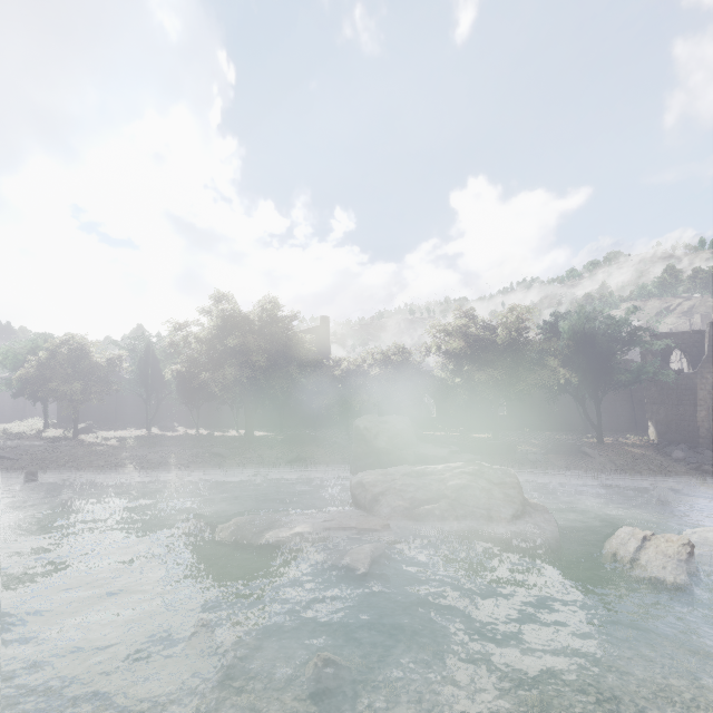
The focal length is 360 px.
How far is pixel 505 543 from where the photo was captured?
13.7 m

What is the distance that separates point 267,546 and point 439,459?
1375cm

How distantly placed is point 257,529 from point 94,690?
21.5ft

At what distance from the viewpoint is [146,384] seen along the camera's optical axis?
34.1m

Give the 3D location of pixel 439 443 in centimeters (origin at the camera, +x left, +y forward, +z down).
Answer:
(-628, 2698, 662)

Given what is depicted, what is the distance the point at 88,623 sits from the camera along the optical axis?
10031 mm

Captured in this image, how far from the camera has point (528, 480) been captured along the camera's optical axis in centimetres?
2373

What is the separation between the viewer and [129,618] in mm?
10234

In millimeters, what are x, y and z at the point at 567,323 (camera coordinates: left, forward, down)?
(-16942, 28609, -2637)

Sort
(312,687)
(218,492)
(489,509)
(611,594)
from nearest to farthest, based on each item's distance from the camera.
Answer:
(312,687), (611,594), (489,509), (218,492)

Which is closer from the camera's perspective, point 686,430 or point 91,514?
point 91,514

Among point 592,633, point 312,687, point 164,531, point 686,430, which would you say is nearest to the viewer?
point 312,687

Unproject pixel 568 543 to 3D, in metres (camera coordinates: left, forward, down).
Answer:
(-9.62, 16.16, 8.46)

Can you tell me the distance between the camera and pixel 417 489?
1557 centimetres

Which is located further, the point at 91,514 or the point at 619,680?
the point at 91,514

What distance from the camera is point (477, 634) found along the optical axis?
380 inches

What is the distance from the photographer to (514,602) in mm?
11383

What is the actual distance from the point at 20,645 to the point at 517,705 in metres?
12.0

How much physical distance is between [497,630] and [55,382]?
29.5 m

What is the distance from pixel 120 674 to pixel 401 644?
21.9ft

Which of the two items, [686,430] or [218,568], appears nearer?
[218,568]

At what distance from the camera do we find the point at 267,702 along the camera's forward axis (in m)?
7.35

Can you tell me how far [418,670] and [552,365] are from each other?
1015 inches
